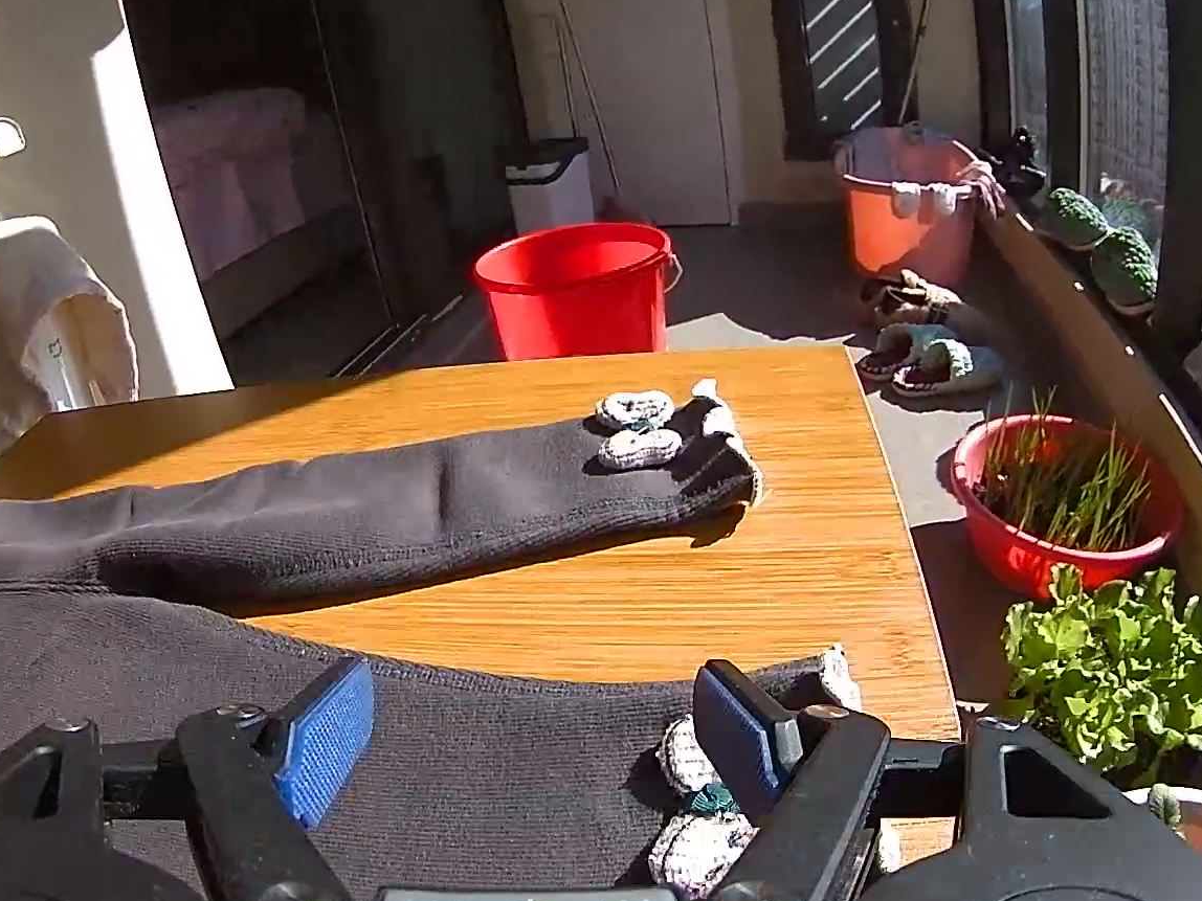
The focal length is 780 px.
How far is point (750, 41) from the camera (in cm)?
205.5
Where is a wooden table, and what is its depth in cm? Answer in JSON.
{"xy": [826, 573], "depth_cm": 26.8}
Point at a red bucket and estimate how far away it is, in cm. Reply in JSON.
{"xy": [574, 290], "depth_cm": 118.0}
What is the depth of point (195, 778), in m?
0.077
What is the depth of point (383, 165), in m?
1.713
